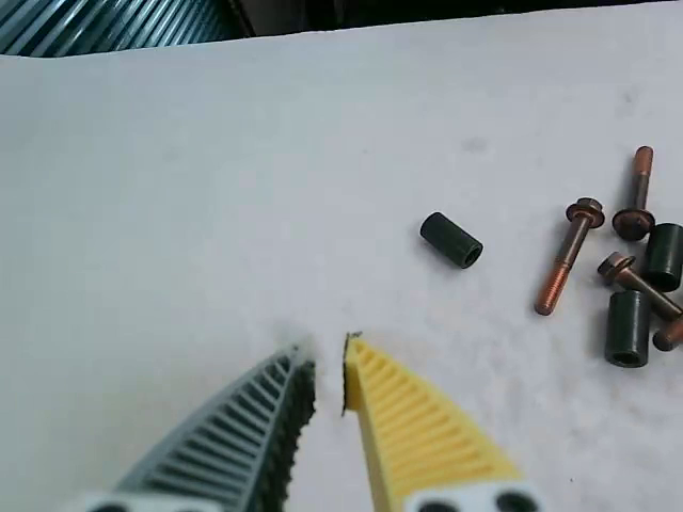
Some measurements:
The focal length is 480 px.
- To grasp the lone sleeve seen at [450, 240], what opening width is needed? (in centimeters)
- 2 cm
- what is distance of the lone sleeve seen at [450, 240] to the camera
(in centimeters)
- 28 cm
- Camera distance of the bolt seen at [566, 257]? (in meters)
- 0.27 m
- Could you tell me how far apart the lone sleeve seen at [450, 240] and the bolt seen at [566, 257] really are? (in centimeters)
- 6 cm
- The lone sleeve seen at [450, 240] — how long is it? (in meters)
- 0.04 m
